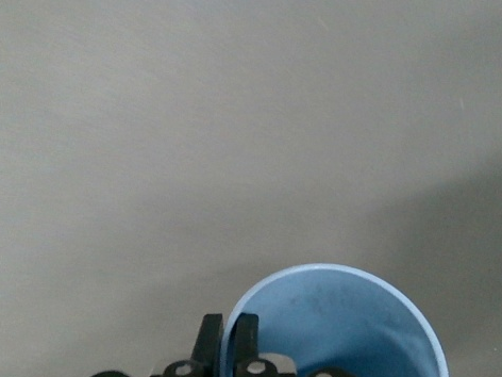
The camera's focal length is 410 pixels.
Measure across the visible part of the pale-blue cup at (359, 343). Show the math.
Physical size ~ 7.5 cm
Endpoints: (223, 339), (441, 347)
Size in the image = sqrt((441 - 223)**2 + (347 - 339)**2) = 218 px
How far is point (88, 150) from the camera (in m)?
0.276
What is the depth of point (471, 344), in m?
0.268
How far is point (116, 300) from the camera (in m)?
0.319
